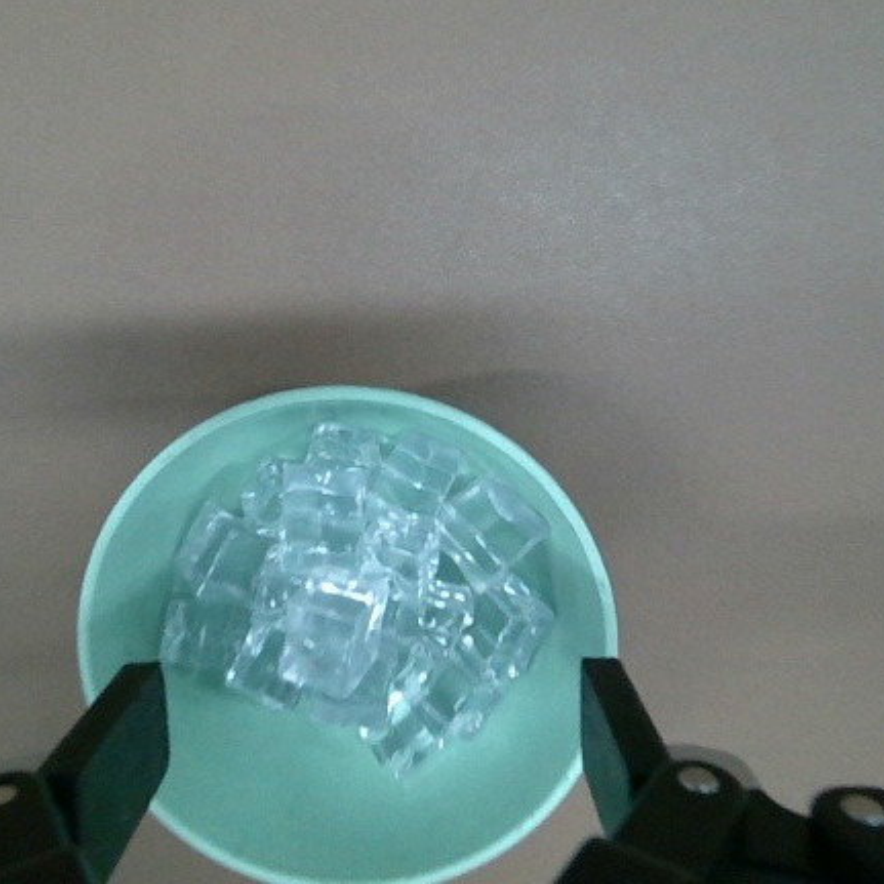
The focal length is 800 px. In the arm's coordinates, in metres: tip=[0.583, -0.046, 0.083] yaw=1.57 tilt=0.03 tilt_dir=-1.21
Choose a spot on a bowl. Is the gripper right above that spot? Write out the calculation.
Bowl: at (271, 792)
Where the gripper would land: (390, 582)
Gap right in the picture ~ -0.034 m
Gap up in the picture ~ -0.058 m
Picture right, in the arm's axes = (cos(yaw), sin(yaw)) = (cos(1.57), sin(1.57)) = (0.001, 1.000)
Picture up, in the arm's axes = (-sin(yaw), cos(yaw)) = (-1.000, 0.001)
Move = gap right * picture right + gap up * picture up = -0.034 * (0.001, 1.000) + (-0.058) * (-1.000, 0.001) = (0.058, -0.034) m
Goal = tip + move = (0.583, -0.046) + (0.058, -0.034) = (0.641, -0.080) m
Distance to move = sqrt(0.058**2 + (-0.034)**2) = 0.067 m
Lined up (within 0.02 m)? 0.067 >= 0.02, so no
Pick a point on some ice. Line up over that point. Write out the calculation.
Ice: at (491, 526)
Where the gripper would land: (390, 582)
Gap right in the picture ~ 0.028 m
Gap up in the picture ~ 0.018 m
Picture right, in the arm's axes = (cos(yaw), sin(yaw)) = (cos(1.57), sin(1.57)) = (0.001, 1.000)
Picture up, in the arm's axes = (-sin(yaw), cos(yaw)) = (-1.000, 0.001)
Move = gap right * picture right + gap up * picture up = 0.028 * (0.001, 1.000) + 0.018 * (-1.000, 0.001) = (-0.018, 0.028) m
Goal = tip + move = (0.583, -0.046) + (-0.018, 0.028) = (0.565, -0.018) m
Distance to move = sqrt((-0.018)**2 + 0.028**2) = 0.033 m
Lined up already (within 0.02 m)? 0.033 >= 0.02, so no
